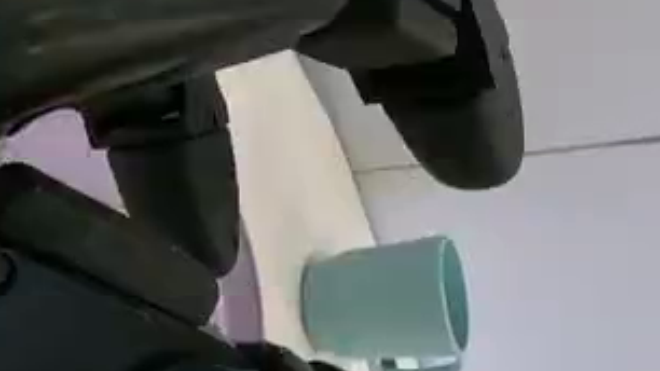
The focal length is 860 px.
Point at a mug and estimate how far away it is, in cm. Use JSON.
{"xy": [382, 303], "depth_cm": 54.9}
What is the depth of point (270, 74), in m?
0.574
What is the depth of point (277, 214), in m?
0.553
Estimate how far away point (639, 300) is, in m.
0.721
